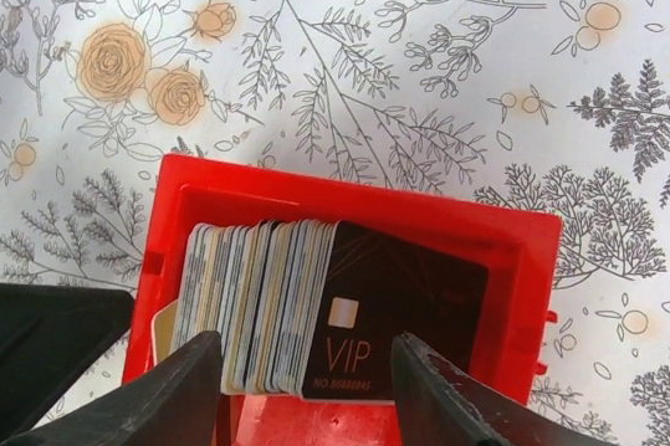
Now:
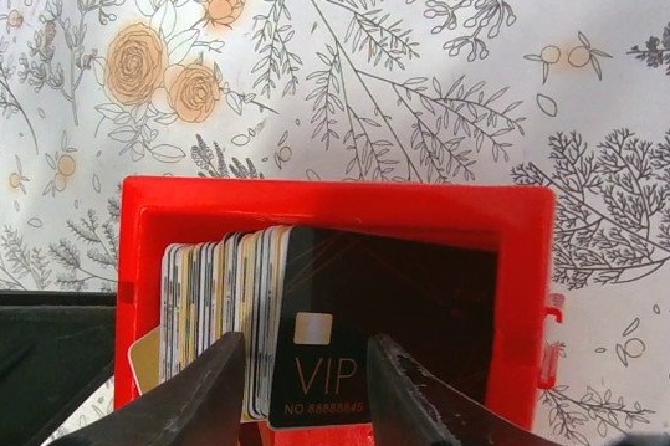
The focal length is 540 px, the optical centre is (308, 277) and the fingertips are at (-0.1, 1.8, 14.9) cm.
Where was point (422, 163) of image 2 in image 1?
[397, 180]
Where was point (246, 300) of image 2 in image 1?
[275, 283]
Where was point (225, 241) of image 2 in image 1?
[259, 227]
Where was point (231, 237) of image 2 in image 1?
[266, 224]
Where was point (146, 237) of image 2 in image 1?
[180, 213]
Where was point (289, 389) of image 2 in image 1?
[319, 365]
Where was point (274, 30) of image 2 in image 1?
[263, 49]
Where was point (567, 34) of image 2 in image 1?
[521, 85]
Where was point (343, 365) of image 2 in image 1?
[360, 347]
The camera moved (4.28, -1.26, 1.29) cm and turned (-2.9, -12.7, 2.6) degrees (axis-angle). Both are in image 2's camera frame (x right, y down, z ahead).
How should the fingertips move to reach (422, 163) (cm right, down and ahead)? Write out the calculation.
In image 1: (397, 180)
Lens distortion: small
Corrected for the turn = (397, 180) rotated by (2.9, 12.7, -2.6) degrees = (523, 137)
Disparity in x = 523 - 422 = 101 px
Pixels from centre = 523 - 308 = 215 px
Depth = (focal length * move right - pixels from centre * move ahead) / disparity = (540 * 4.28 - 215 * 1.29) / 101 = (2311.2 - 277.35) / 101 = 2033.85 / 101 = 20.1 cm
Right of the camera = (x - centre x) * depth / focal length = (422 - 308) * 20.1 / 540 = 4.2 cm
Down from the camera = (y - centre y) * depth / focal length = (163 - 277) * 20.1 / 540 = -4.2 cm
From the fingertips = (right, down, depth) - fingertips = (4.2, -4.2, 20.1) - (-0.1, 1.8, 14.9) = (4.3, -6.0, 5.2) cm
If I closed now, would that point be between the fingertips? no
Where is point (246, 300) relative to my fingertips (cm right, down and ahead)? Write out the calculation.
In image 1: (275, 283)
Lens distortion: small
Corrected for the turn = (275, 283) rotated by (2.9, 12.7, -2.6) degrees = (395, 254)
Disparity in x = 395 - 246 = 149 px
Pixels from centre = 395 - 308 = 87 px
Depth = (focal length * move right - pixels from centre * move ahead) / disparity = (540 * 4.28 - 87 * 1.29) / 149 = (2311.2 - 112.23) / 149 = 2198.97 / 149 = 14.8 cm
Right of the camera = (x - centre x) * depth / focal length = (246 - 308) * 14.8 / 540 = -1.7 cm
Down from the camera = (y - centre y) * depth / focal length = (300 - 277) * 14.8 / 540 = 0.6 cm
From the fingertips = (right, down, depth) - fingertips = (-1.7, 0.6, 14.8) - (-0.1, 1.8, 14.9) = (-1.6, -1.2, -0.1) cm
If I closed now, would that point be between the fingertips? maybe
